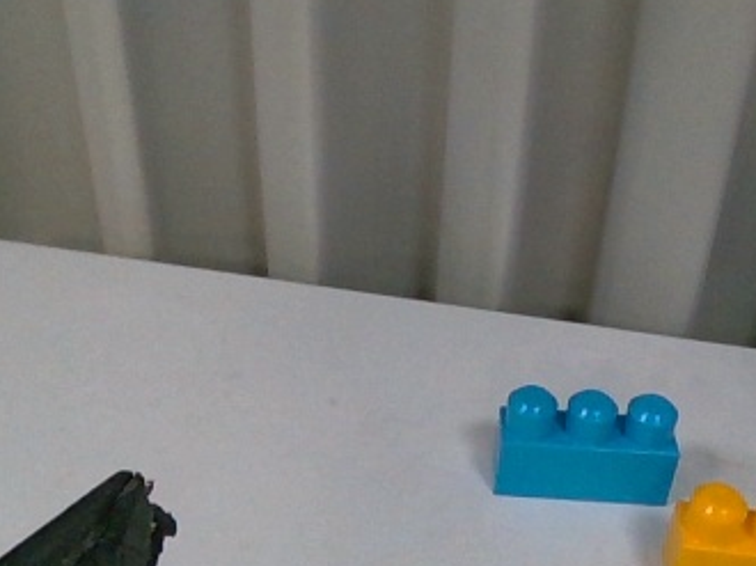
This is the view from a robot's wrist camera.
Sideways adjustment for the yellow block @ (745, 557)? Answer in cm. right 13.6 centimeters
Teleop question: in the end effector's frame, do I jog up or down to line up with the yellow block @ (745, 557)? down
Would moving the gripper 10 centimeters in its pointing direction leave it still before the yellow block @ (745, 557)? yes
